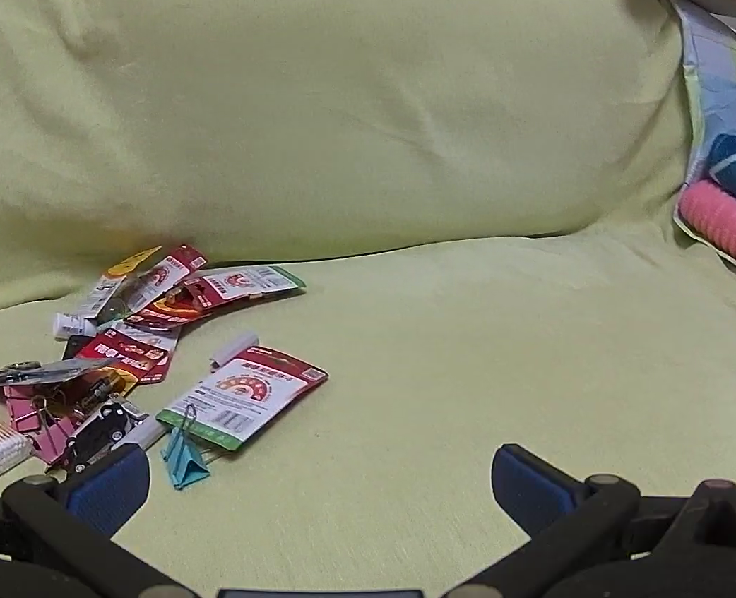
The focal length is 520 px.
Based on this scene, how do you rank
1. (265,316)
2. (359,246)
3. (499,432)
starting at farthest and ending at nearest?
1. (359,246)
2. (265,316)
3. (499,432)

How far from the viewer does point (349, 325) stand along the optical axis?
488 mm

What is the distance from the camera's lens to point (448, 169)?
0.651m

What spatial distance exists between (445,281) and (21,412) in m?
0.436

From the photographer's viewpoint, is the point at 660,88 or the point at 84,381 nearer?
the point at 84,381

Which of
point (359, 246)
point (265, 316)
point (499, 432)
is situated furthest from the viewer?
point (359, 246)

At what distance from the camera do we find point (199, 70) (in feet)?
1.751

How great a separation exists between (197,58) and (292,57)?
10.6cm

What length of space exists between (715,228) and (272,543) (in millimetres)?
790

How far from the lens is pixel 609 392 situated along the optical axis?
0.400 metres

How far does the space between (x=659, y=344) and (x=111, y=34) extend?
25.77 inches

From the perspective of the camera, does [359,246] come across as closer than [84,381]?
No

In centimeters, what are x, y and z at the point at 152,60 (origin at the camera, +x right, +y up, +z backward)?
(-23.1, 26.6, -51.7)

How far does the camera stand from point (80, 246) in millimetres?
560

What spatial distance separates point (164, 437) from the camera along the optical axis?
13.68 inches

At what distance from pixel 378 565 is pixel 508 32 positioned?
25.36 inches

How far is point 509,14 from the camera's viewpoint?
629 millimetres

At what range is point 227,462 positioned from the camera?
32.6cm

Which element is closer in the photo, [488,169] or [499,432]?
[499,432]

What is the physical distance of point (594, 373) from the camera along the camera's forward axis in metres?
0.425

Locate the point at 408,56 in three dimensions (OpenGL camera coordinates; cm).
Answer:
(5.2, 29.0, -59.5)

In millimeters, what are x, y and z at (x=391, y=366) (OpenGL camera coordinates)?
(19, -54, -429)

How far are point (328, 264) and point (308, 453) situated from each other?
12.50 inches
